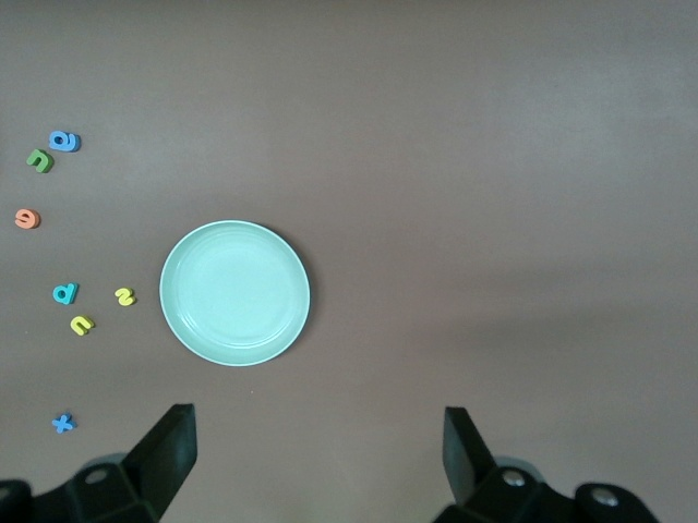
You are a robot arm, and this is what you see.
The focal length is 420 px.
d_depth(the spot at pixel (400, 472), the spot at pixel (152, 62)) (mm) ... 101
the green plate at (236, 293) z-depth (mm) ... 579
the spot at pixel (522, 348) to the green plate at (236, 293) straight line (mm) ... 411
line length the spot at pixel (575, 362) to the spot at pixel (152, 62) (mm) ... 703
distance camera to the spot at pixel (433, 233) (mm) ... 571
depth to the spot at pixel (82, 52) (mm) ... 529
